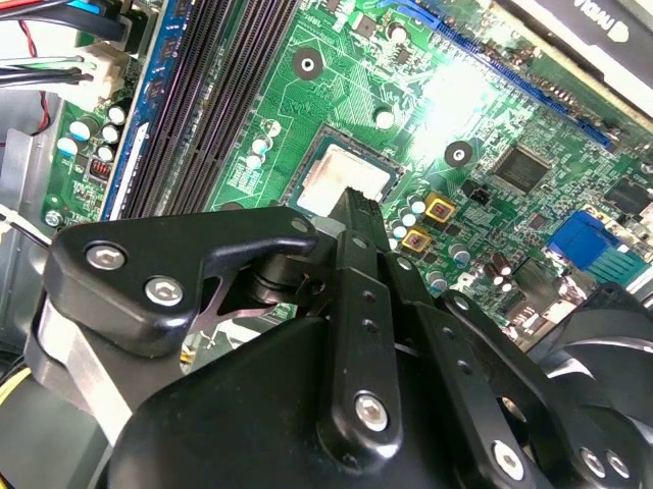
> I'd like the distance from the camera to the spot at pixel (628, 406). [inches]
5.3 in
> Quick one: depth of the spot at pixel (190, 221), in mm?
92 mm
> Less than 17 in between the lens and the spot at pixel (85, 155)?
yes
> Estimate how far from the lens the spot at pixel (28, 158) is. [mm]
183 mm
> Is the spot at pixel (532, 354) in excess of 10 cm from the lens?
yes
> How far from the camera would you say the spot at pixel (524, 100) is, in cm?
16.6 cm
